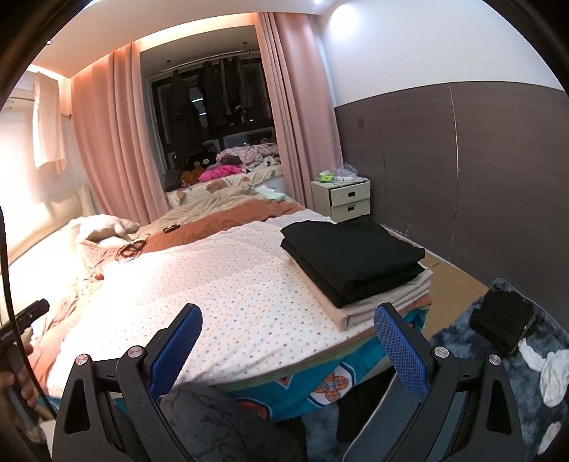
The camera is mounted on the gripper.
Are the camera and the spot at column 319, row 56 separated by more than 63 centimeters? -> yes
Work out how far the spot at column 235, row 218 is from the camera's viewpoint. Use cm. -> 118.2
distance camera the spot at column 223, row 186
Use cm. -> 190.7
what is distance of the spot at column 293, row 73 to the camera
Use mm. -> 1528
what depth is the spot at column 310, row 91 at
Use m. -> 1.675
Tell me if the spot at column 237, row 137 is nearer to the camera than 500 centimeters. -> yes
